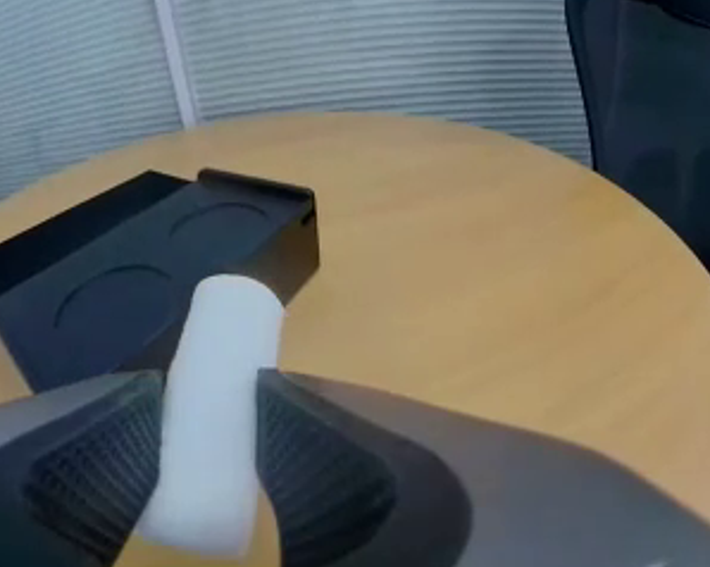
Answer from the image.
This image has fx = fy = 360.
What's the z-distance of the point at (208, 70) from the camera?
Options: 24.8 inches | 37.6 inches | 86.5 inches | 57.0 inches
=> 24.8 inches
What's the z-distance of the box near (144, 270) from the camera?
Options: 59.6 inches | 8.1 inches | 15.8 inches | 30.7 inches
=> 8.1 inches
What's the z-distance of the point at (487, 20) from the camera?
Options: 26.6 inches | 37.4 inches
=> 26.6 inches
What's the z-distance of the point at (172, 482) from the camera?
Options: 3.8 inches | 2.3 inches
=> 3.8 inches
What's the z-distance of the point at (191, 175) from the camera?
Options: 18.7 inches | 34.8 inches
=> 18.7 inches
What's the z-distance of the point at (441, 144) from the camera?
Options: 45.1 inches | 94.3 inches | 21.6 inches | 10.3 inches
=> 21.6 inches
